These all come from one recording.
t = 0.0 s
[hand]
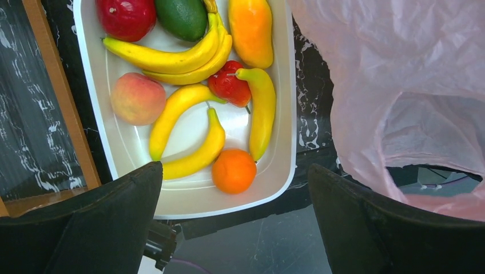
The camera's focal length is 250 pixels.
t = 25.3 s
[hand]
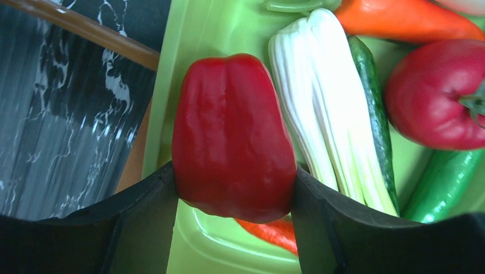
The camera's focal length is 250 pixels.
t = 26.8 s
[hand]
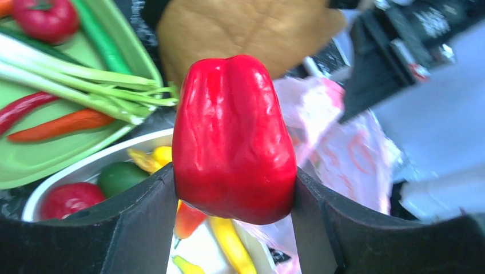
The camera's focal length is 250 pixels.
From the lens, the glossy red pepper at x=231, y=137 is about 120 mm away.
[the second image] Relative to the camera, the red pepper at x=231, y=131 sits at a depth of 122 mm.
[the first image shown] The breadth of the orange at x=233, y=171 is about 73 mm.
